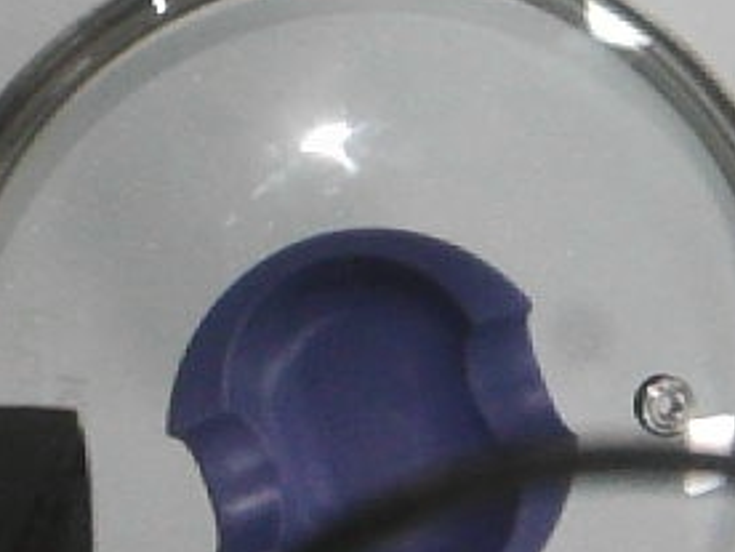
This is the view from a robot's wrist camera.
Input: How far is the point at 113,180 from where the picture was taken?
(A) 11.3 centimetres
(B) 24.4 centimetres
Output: B
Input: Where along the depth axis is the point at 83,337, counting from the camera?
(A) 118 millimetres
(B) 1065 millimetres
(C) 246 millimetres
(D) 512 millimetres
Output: C
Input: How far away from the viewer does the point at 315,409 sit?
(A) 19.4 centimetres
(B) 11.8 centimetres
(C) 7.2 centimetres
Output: A
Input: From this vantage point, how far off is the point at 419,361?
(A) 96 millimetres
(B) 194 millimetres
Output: B
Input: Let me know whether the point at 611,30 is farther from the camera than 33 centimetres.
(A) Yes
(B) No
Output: B
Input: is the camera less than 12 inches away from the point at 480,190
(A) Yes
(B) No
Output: A
